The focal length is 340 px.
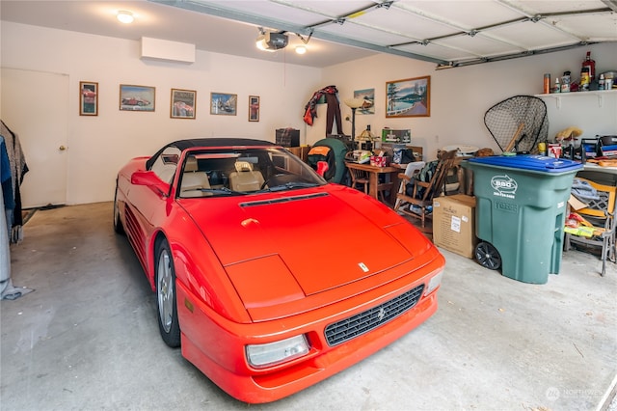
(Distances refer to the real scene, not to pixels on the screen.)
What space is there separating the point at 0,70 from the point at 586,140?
24.8ft

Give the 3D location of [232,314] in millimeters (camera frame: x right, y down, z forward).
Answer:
(-288, 413, 1286)

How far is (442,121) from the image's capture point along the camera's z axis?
534cm

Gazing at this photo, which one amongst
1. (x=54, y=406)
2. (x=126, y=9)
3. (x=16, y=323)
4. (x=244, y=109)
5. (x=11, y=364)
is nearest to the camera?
(x=54, y=406)

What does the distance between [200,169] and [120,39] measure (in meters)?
4.55

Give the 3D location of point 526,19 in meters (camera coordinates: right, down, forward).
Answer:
(1.85, -1.58, 2.87)

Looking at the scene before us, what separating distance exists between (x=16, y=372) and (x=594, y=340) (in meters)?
3.18

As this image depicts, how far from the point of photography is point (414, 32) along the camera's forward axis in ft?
11.1

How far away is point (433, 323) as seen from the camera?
217 cm

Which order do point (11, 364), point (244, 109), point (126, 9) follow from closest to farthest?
point (11, 364), point (126, 9), point (244, 109)

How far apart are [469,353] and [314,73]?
6.94 meters

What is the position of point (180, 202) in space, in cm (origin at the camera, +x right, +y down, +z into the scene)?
(-77, -2, 203)

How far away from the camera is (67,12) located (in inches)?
168

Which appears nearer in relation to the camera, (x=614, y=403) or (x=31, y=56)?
(x=614, y=403)

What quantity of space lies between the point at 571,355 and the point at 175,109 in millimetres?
6261

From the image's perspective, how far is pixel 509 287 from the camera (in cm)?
273

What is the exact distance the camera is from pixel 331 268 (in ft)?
5.13

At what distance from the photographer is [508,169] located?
278 centimetres

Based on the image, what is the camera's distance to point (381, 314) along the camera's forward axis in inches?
62.4

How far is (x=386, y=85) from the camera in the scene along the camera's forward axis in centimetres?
616

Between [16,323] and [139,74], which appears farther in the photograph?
[139,74]

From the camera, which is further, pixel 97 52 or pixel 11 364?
pixel 97 52

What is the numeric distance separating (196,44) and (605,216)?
20.1 ft
